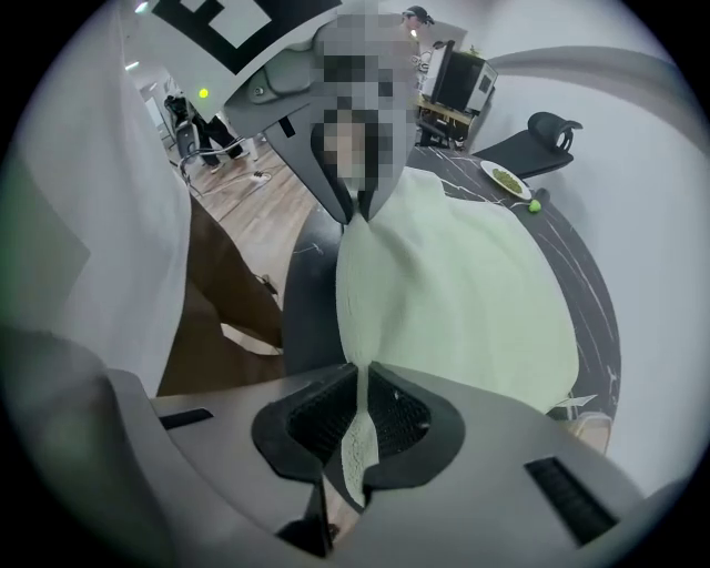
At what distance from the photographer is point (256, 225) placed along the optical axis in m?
1.08

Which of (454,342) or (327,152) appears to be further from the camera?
(454,342)

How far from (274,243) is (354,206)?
106.3 centimetres

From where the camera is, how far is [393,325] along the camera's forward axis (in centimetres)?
12.7

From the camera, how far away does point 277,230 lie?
1.07m

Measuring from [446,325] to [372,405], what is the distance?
8.6 centimetres

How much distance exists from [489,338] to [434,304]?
0.07 m

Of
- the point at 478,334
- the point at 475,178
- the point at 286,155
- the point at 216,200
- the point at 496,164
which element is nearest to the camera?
the point at 286,155

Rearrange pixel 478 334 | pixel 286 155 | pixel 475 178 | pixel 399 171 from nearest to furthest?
pixel 286 155
pixel 399 171
pixel 478 334
pixel 475 178

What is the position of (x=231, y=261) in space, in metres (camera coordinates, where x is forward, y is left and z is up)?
(0.253, 0.229, 0.038)

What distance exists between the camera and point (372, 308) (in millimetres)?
127

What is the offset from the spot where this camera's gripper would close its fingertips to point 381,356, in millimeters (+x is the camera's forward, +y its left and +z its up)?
(9, -22, -1)

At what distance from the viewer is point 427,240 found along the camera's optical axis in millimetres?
160

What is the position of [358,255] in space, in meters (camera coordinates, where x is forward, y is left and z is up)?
(0.139, 0.002, 0.023)

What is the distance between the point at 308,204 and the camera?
3.938 ft

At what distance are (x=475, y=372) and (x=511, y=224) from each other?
23.3 cm

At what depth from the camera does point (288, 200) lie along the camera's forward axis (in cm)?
121.2

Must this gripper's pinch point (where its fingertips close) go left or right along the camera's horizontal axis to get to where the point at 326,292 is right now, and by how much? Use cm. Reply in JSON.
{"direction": "left", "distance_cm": 2.4}

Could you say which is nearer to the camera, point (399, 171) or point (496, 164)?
point (399, 171)

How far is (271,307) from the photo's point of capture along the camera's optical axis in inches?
17.70

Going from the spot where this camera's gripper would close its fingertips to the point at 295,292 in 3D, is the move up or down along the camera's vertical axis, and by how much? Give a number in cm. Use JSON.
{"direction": "up", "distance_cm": 4.4}

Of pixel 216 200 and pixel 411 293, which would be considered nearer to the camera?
pixel 411 293

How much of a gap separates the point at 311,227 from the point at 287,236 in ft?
3.27

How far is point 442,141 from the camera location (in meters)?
1.77

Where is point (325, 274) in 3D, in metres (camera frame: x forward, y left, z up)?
(0.159, 0.034, 0.008)

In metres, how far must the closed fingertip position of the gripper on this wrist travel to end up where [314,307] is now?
0.06

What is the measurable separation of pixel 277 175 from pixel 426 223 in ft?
5.83
